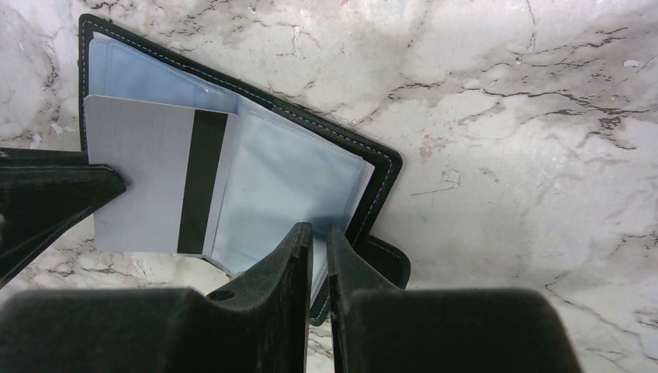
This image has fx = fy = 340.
Which one is more in the foreground, the point at (313, 314) or the point at (253, 55)? the point at (253, 55)
Which one is more in the foreground, the point at (413, 54) or the point at (313, 310)? the point at (413, 54)
Which one is more in the foreground, the point at (639, 206) or the credit card at (148, 183)? the point at (639, 206)
Which one is more in the foreground, the point at (633, 305) or the point at (70, 26)? the point at (633, 305)
Report the point-to-point distance between the credit card at (148, 183) and the point at (313, 310). roughly 0.099 metres
Please give distance of the point at (639, 206) from the point at (633, 305). roughly 0.041 metres
